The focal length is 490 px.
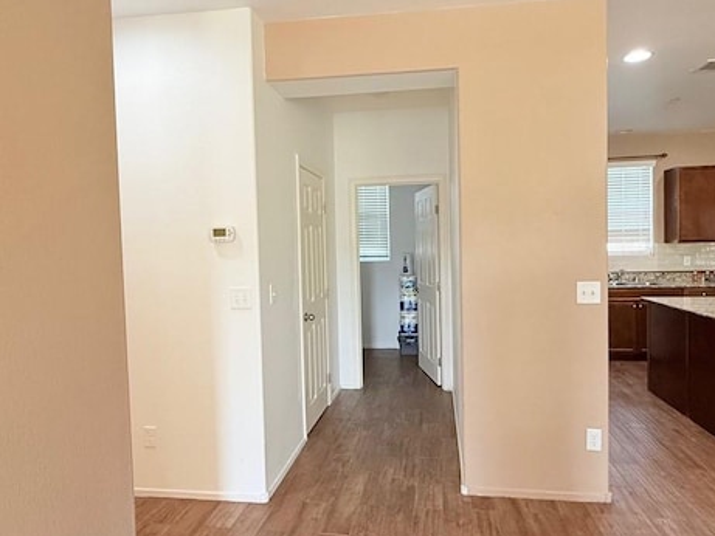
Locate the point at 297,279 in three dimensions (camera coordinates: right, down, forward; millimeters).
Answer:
(-430, 81, 3519)

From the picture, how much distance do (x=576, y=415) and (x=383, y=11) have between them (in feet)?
8.25

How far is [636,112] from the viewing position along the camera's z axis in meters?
4.95

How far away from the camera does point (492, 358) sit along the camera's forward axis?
9.09ft

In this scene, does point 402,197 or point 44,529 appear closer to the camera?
point 44,529

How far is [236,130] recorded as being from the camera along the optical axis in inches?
108

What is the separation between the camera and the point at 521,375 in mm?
2742

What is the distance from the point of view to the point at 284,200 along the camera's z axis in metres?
3.27

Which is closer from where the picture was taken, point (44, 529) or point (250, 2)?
point (44, 529)

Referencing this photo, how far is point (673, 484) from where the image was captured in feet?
9.39

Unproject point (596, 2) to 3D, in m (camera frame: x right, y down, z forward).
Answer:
(1.27, -1.41, 2.52)

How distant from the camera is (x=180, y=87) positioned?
2762 mm

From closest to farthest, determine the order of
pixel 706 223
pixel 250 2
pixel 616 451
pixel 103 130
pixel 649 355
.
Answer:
pixel 103 130, pixel 250 2, pixel 616 451, pixel 649 355, pixel 706 223

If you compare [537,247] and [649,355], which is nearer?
[537,247]

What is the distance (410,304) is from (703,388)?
3.41m

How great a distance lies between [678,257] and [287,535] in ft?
19.1

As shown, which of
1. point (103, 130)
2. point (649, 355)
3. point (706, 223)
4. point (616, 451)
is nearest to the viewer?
point (103, 130)

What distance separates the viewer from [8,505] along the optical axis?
0.97 meters

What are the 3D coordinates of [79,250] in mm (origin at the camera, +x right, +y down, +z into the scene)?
(-659, -43, 1183)

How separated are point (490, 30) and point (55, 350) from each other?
8.47 feet

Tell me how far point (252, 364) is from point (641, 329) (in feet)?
15.7

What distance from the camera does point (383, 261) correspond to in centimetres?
679

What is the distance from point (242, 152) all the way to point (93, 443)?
6.08 feet
